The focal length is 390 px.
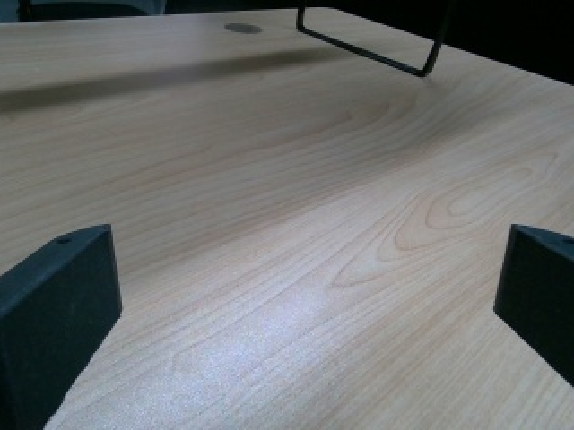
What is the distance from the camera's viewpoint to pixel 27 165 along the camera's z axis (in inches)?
7.53

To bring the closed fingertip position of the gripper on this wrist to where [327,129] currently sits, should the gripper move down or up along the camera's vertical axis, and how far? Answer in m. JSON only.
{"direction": "up", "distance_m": 0.067}

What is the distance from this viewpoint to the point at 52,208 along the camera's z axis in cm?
17.0

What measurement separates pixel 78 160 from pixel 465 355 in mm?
203

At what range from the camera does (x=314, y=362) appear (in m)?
0.134

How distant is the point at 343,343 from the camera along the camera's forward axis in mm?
142

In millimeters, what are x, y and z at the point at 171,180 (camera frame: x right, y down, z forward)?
(-61, -18, 202)

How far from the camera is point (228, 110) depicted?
0.277 m

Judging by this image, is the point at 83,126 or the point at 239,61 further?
the point at 239,61

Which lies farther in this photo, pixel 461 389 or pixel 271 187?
pixel 271 187

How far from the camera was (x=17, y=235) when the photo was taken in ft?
0.507

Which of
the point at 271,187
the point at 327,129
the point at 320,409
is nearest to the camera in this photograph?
the point at 320,409

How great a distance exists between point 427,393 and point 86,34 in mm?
394

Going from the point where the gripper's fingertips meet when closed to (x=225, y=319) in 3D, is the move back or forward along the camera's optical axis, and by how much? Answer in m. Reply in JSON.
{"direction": "forward", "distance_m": 0.028}

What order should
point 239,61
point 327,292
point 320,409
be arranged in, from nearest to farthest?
1. point 320,409
2. point 327,292
3. point 239,61

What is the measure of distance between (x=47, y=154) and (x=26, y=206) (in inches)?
1.75

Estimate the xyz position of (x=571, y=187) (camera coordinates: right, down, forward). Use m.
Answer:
(0.188, -0.019, 0.268)

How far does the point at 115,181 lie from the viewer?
0.634ft

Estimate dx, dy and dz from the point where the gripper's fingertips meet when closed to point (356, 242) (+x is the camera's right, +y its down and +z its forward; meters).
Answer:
(0.028, 0.007, 0.074)

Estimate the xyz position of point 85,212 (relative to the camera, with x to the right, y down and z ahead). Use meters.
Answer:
(-0.092, -0.001, 0.172)

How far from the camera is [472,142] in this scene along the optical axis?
0.979ft

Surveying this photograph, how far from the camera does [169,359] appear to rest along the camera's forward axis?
0.411 feet

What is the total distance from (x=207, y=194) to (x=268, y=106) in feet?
0.395

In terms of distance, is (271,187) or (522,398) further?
(271,187)

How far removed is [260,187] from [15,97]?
17.7cm

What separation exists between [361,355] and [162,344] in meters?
0.069

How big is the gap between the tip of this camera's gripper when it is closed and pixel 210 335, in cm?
5.2
